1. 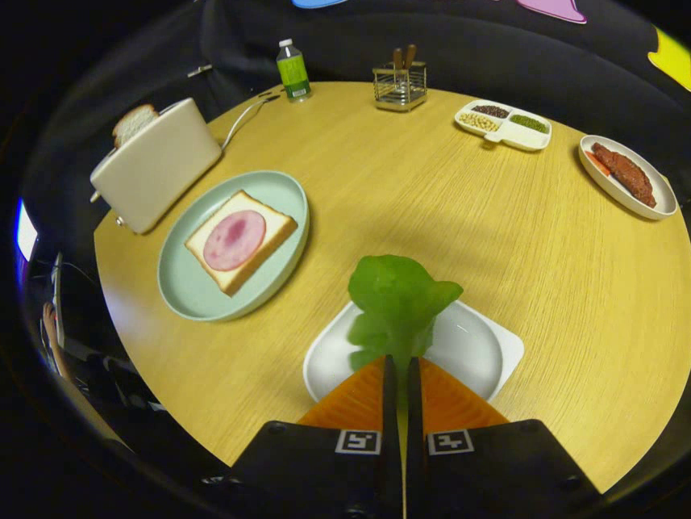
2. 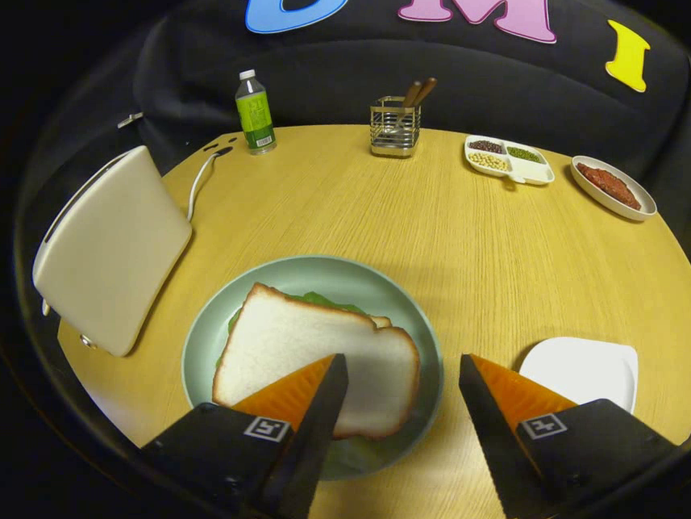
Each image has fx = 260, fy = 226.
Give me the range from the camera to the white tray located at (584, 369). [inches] 5.3
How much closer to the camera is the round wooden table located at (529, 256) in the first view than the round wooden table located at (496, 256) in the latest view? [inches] 1.4
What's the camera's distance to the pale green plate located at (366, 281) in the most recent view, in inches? 8.8
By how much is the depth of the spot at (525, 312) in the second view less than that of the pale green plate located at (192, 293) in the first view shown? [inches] 2.6
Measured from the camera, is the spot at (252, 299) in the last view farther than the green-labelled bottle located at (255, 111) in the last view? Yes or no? No.
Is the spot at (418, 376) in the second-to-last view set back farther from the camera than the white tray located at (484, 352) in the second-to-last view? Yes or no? No.
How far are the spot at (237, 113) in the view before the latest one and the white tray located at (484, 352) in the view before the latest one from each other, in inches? 32.6
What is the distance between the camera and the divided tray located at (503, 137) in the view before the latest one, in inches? 11.5
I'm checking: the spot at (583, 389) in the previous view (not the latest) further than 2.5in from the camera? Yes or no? Yes.
